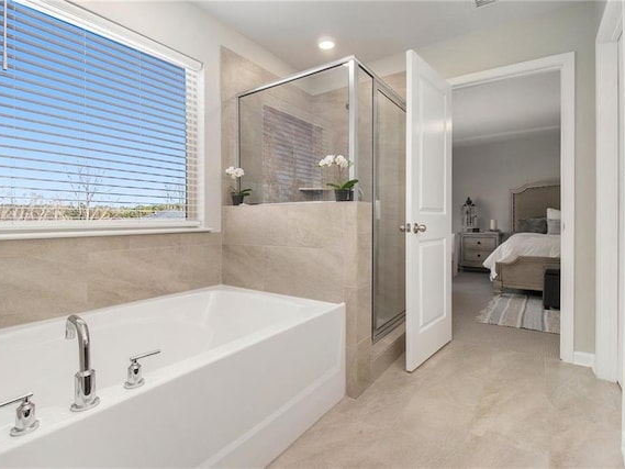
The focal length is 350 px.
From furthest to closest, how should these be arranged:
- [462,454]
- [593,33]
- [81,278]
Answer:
[593,33]
[81,278]
[462,454]

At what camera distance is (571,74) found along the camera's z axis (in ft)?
7.79

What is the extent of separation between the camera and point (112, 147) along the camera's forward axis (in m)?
1.97

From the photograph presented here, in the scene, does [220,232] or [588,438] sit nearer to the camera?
[588,438]

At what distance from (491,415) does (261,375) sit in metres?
1.22

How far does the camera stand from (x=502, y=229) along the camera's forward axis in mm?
6595

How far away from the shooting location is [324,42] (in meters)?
2.92

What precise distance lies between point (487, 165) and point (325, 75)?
5428mm

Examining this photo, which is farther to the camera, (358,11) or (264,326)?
(358,11)

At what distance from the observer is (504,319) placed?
3.44 meters

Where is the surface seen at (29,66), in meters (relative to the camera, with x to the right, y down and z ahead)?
(-1.34, -0.79, 1.62)

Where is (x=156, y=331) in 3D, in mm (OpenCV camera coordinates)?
(-882, 546, 1955)

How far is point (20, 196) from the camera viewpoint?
1622mm

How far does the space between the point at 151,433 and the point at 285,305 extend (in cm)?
112

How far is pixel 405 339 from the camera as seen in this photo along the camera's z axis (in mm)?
2463

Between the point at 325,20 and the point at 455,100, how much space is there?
2.50 metres

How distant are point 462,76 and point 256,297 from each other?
2.35m

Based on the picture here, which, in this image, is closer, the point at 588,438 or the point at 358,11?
the point at 588,438

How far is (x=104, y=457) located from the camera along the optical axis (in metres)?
0.92

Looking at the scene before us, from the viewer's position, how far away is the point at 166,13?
222cm

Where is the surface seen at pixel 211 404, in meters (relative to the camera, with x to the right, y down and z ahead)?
(-0.35, 0.59, 1.20)

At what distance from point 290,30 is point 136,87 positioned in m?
1.29

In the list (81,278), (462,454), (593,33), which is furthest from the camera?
(593,33)
